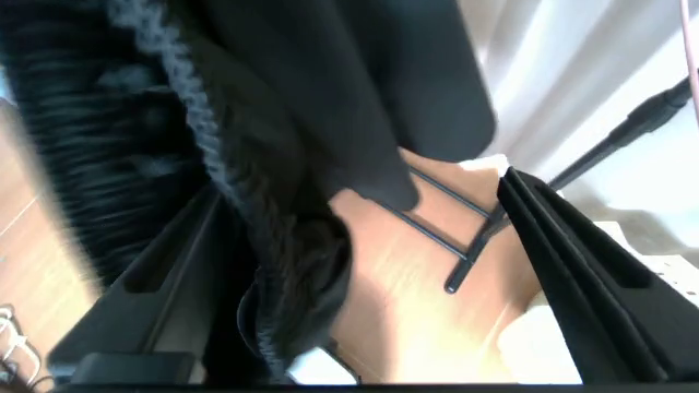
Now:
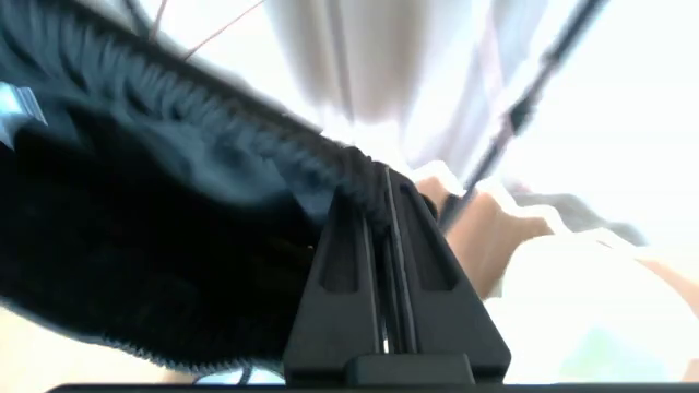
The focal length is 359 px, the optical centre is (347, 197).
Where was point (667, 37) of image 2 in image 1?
out of view
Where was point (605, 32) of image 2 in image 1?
out of view
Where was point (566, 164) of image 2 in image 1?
[668, 183]
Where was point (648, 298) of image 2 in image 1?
out of view
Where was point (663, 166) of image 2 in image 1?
out of view
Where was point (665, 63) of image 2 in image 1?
out of view
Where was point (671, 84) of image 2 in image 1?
out of view
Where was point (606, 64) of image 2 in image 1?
out of view
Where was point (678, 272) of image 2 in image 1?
out of view
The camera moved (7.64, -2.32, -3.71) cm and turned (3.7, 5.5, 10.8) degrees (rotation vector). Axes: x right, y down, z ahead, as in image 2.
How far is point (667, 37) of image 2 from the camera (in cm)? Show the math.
Match in image 1: out of view, so can't triangulate
Estimated depth ≈ 54.5 cm
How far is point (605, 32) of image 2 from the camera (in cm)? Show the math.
Match in image 1: out of view, so can't triangulate
Estimated depth ≈ 59.8 cm
